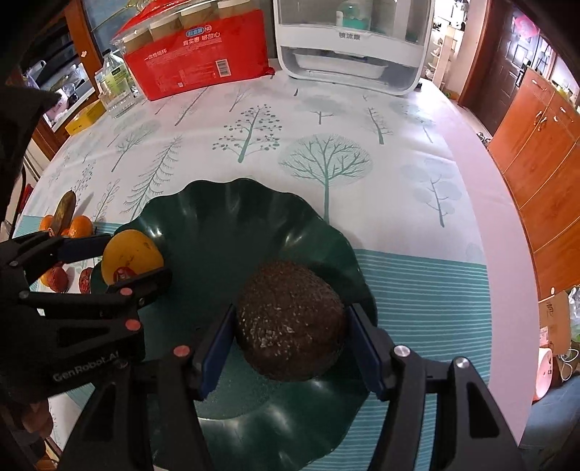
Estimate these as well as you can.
Please work out how wide the rough brown avocado is. I need it in centimetres. No need to be exact. Digits only.
5
